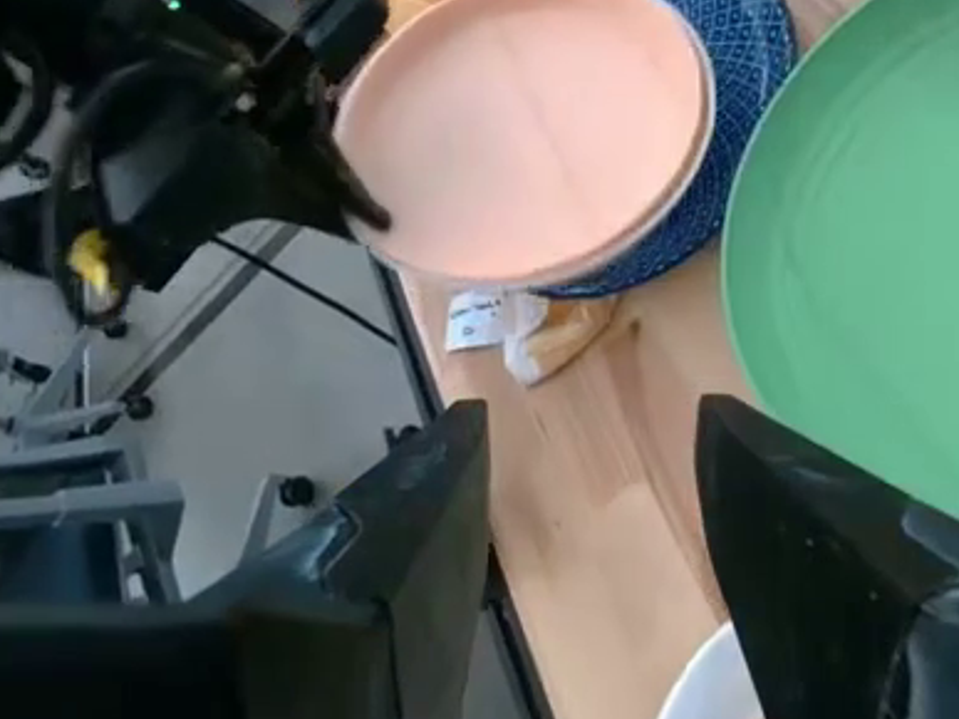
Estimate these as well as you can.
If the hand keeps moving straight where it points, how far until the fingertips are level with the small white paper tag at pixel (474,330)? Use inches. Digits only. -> 13.9
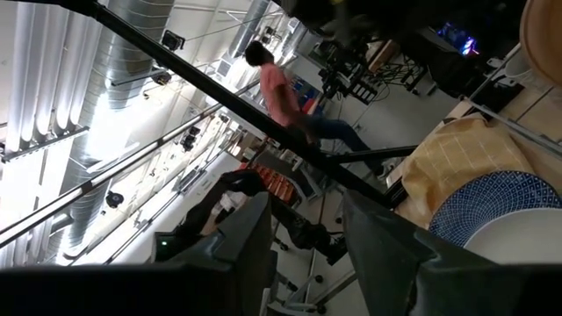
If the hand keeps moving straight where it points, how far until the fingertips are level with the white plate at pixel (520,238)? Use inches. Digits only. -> 8.4
